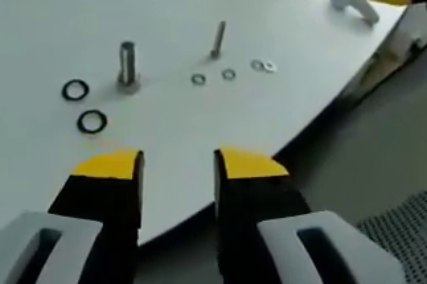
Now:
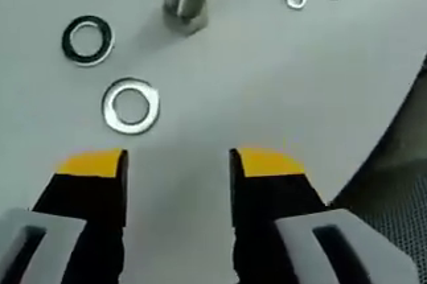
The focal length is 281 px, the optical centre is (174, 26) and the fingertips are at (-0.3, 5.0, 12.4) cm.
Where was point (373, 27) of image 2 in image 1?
[261, 96]
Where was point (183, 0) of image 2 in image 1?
[123, 69]
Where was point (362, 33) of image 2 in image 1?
[250, 99]
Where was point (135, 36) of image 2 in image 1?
[100, 91]
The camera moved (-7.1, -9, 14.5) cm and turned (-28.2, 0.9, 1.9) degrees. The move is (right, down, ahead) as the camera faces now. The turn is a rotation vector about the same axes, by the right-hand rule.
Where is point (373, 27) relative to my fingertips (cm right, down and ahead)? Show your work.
Match in image 1: (261, 96)
Lens distortion: too large to triangulate
Depth by eye ≈ 20.9 cm
Right of the camera ≈ 18.1 cm
Down from the camera ≈ 0.0 cm
From the fingertips = (right, down, depth) - fingertips = (18.1, 0.0, 20.9) - (-0.3, 5.0, 12.4) = (18.4, -5.0, 8.5) cm
Would closing now pinch that exact spot? no
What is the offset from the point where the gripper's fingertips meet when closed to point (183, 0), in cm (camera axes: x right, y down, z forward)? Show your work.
Match in image 1: (123, 69)
Lens distortion: small
Corrected for the turn = (123, 69) rotated by (28.2, -0.9, -1.9) degrees = (115, -72)
Disparity in y = -72 - 0 = -72 px
Pixels from centre = -72 - 26 = -98 px
Depth = (focal length · move down - pixels from centre · move ahead) / disparity = (281 · (-9) - (-98) · 14.5) / (-72) = (-2529 - (-1421)) / (-72) = -1108 / (-72) = 15.4 cm
Right of the camera = (x - centre x) · depth / focal length = (183 - 174) · 15.4 / 281 = 0.5 cm
Down from the camera = (y - centre y) · depth / focal length = (0 - 26) · 15.4 / 281 = -1.4 cm
From the fingertips = (right, down, depth) - fingertips = (0.5, -1.4, 15.4) - (-0.3, 5.0, 12.4) = (0.8, -6.4, 3.0) cm
Would closing now pinch that exact spot? no
